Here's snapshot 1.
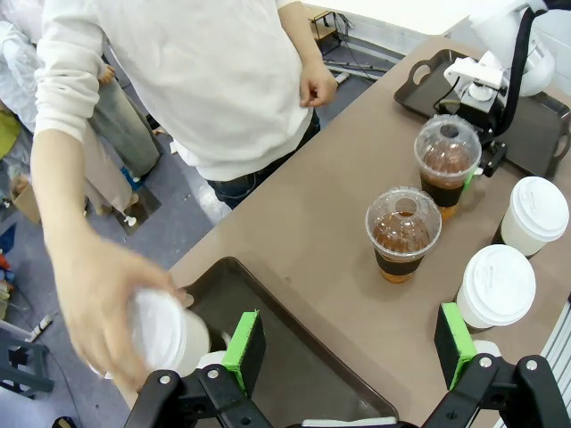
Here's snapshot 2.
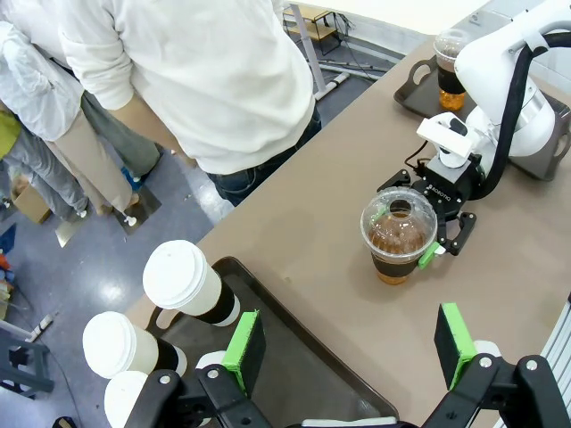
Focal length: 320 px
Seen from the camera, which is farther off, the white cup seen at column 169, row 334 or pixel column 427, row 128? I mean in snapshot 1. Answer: pixel column 427, row 128
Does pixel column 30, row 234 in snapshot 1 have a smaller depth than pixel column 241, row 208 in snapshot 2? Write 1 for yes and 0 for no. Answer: 0
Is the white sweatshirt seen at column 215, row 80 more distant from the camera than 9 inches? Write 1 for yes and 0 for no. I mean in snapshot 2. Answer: 1
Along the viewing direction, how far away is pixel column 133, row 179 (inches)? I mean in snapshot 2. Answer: 80.5
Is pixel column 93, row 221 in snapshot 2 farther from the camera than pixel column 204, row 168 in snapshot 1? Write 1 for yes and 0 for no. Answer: 1
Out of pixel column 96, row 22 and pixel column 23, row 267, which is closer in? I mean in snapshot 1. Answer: pixel column 96, row 22
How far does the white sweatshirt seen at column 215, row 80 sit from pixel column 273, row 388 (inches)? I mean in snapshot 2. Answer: 20.1
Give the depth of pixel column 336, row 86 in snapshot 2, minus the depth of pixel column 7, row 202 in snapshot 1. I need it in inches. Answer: -13.4
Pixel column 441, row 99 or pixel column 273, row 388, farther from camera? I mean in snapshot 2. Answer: pixel column 441, row 99
